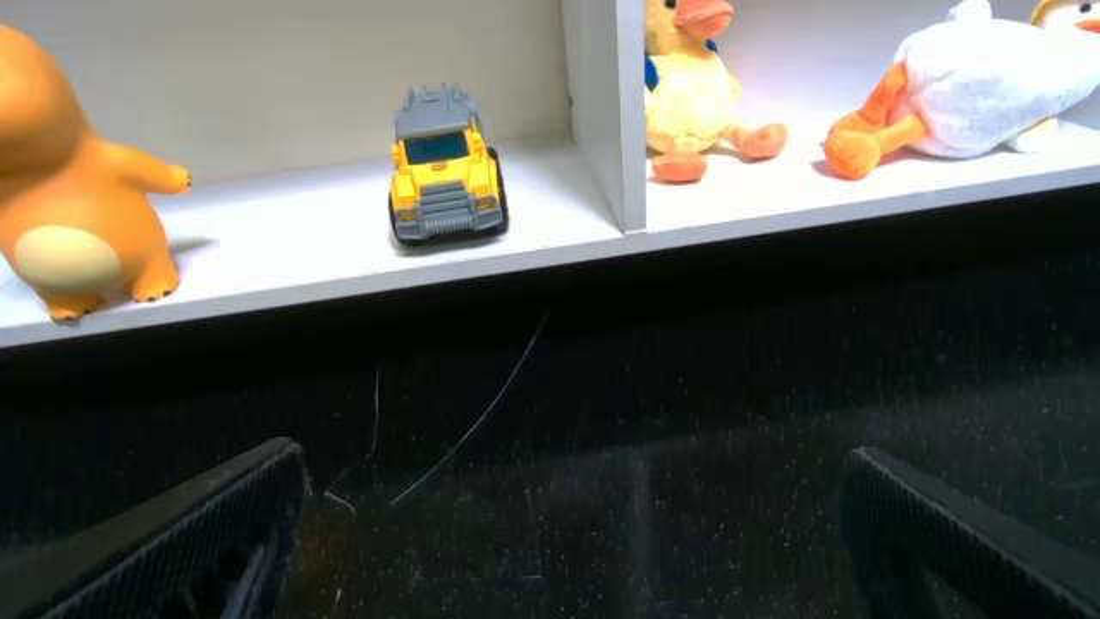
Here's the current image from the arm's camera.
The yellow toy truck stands 7.1 centimetres high.
